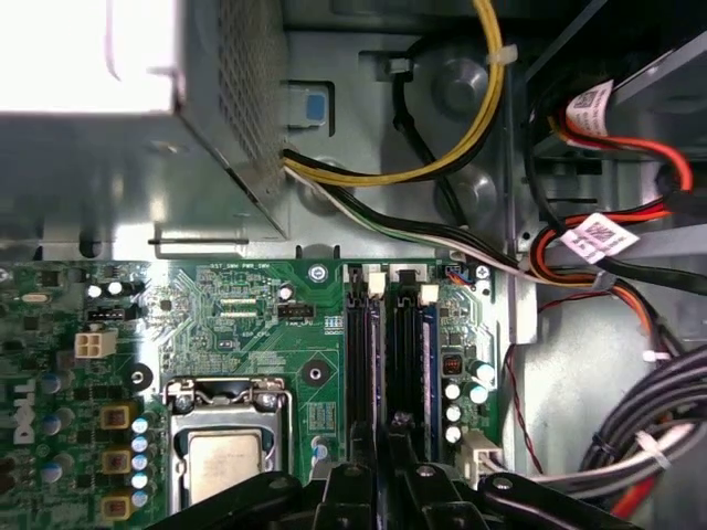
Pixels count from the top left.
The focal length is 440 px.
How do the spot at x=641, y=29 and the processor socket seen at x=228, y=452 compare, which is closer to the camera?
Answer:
That would be the spot at x=641, y=29.
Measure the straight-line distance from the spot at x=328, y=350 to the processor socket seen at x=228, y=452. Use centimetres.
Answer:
It comes to 5.8 cm.
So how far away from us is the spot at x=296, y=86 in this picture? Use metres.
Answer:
I'd estimate 0.204 m.
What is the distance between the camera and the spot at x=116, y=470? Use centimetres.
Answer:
The depth is 17.6 cm.
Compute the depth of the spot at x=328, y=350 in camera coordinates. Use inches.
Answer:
7.5 in or so.
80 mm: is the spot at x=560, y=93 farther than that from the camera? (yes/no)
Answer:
yes
